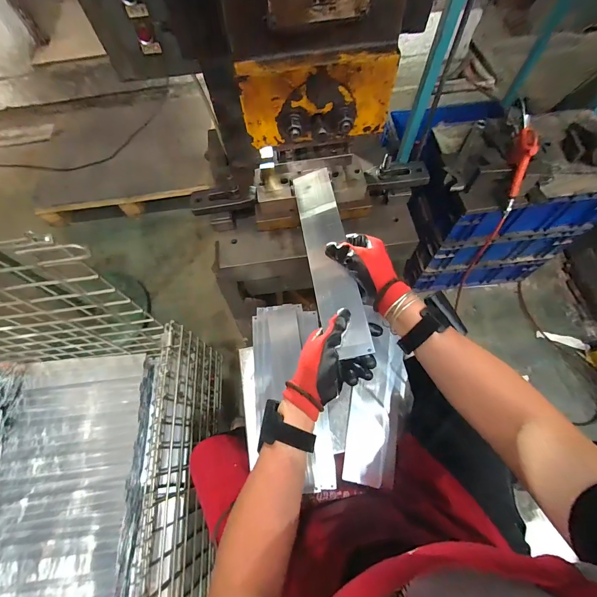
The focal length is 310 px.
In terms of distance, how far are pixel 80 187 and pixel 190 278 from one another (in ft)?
2.017

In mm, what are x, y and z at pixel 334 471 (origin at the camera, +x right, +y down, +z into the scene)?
(62, 301, 542)

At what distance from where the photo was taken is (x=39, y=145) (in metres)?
1.533

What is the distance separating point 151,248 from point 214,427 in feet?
3.044

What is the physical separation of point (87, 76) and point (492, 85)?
2.084 m

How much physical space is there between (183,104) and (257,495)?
1568mm

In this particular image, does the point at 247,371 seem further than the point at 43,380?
No

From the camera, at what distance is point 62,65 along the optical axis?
4.822 ft

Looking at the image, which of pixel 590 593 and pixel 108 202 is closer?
pixel 590 593

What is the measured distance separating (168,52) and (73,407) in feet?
3.186

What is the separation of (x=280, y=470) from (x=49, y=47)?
2200 mm

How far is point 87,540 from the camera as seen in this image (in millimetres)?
928

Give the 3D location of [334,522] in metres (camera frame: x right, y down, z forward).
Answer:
(0.052, 0.321, 0.446)

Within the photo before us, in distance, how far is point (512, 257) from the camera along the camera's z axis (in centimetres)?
112.8

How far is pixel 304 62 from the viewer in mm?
311

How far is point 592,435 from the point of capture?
3.521ft

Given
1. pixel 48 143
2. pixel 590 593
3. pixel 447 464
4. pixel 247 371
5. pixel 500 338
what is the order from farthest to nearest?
1. pixel 48 143
2. pixel 500 338
3. pixel 247 371
4. pixel 447 464
5. pixel 590 593

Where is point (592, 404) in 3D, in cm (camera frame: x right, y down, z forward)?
(99.1, 35.7, 104.6)

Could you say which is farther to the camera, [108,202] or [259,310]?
[108,202]

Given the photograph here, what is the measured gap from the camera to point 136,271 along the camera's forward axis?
1381mm

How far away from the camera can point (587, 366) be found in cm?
107.9

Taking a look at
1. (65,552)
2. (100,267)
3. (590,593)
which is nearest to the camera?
(590,593)

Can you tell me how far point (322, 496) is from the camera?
511 mm
